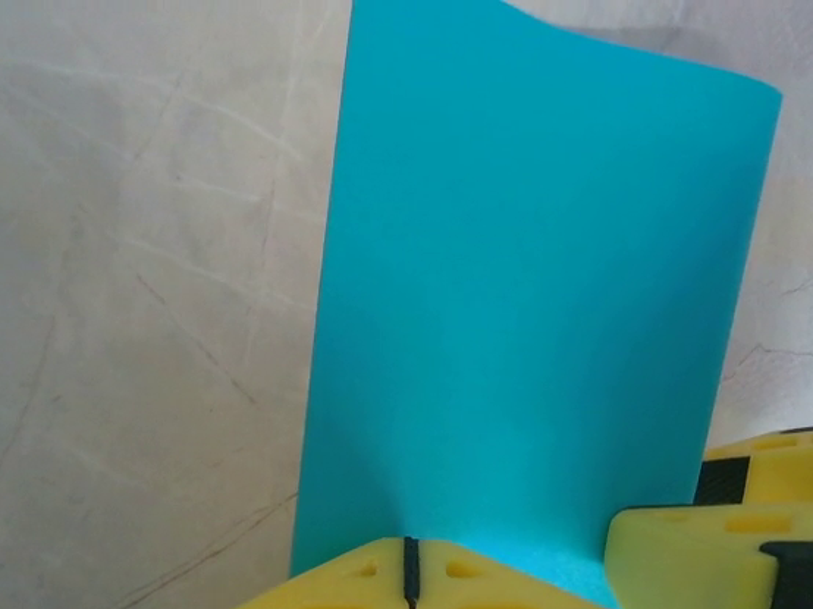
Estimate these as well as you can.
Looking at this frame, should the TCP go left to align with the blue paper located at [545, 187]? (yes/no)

No.

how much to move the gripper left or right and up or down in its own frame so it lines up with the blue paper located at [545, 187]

0.023 m to the right, 0.055 m up.

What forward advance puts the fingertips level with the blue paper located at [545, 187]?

0.033 m.

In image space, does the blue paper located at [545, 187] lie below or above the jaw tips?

Above.

